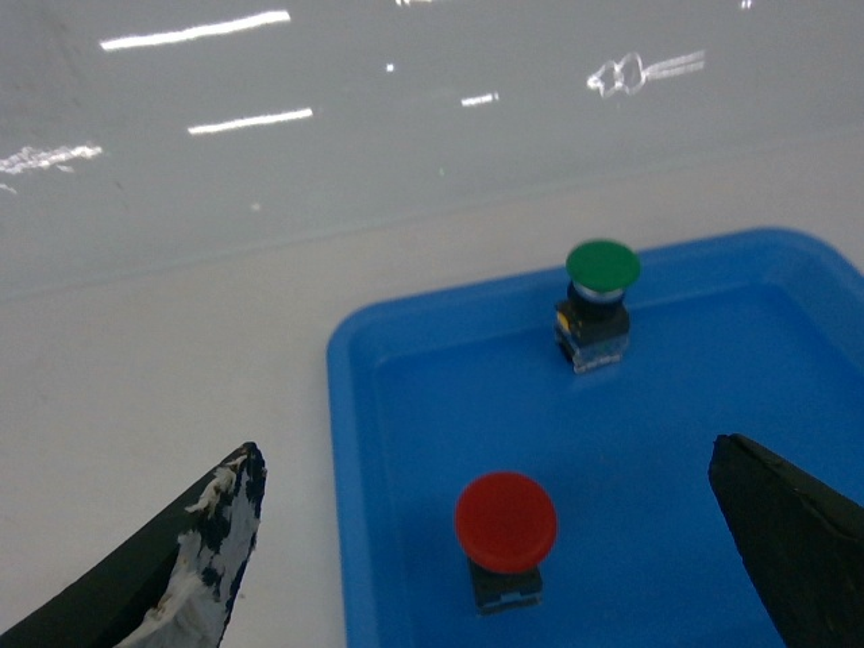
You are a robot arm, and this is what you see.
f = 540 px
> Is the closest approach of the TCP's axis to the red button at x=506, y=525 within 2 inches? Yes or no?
No.
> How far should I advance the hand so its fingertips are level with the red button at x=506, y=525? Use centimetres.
6.1 centimetres forward.
